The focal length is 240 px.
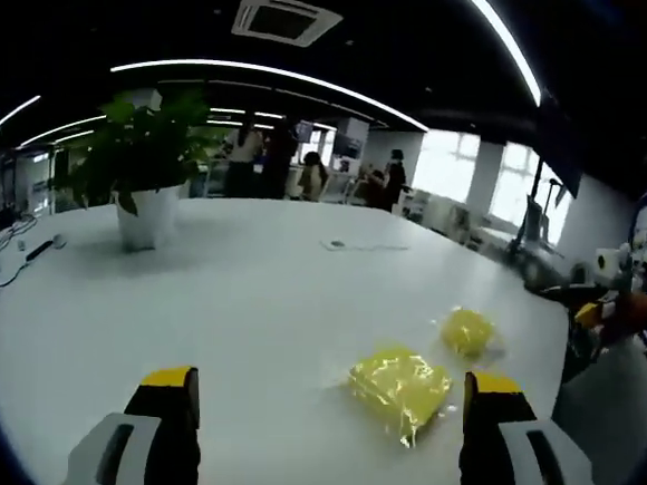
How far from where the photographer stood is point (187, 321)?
248 millimetres

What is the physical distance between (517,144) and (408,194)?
9.139 feet

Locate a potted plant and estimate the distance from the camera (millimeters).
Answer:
[147,166], 332 millimeters

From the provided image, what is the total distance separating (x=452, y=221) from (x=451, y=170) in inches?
50.53

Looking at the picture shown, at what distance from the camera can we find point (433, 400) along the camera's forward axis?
152 millimetres

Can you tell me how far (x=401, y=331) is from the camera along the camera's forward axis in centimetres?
30.9

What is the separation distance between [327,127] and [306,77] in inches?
113.93

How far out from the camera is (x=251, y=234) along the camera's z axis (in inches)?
22.89

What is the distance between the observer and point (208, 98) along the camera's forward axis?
4693mm

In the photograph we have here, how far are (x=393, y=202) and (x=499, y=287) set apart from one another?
10.639 feet

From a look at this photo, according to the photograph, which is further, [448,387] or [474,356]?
[474,356]

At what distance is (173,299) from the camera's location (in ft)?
0.92

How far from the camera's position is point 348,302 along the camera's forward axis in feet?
1.20

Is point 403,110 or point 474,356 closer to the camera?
point 474,356

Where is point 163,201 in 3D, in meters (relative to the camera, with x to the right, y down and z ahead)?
(-0.318, -0.088, 0.386)

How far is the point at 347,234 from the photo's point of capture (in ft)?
2.41

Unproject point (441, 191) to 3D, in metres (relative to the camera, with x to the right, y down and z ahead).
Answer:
(2.761, -1.262, 5.013)

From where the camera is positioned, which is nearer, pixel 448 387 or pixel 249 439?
pixel 249 439
